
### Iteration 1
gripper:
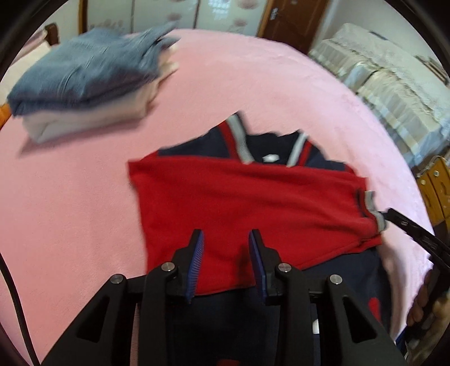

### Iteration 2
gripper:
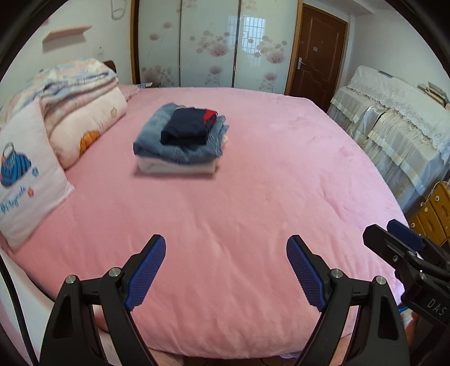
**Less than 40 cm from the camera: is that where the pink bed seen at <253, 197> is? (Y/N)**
N

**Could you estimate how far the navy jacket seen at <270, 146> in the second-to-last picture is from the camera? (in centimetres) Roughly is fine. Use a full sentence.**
The distance between the lens and the navy jacket seen at <270, 146> in the second-to-last picture is 20 cm.

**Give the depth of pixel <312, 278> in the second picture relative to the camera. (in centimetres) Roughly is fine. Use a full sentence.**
Along the camera's viewing axis, pixel <312, 278> in the second picture is 7 cm out.

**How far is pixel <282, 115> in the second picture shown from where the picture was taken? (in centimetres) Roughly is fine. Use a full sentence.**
Pixel <282, 115> in the second picture shown has a depth from the camera of 98 cm.

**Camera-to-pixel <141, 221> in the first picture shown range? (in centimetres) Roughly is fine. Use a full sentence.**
From where the picture was taken, pixel <141, 221> in the first picture shown is about 13 cm away.

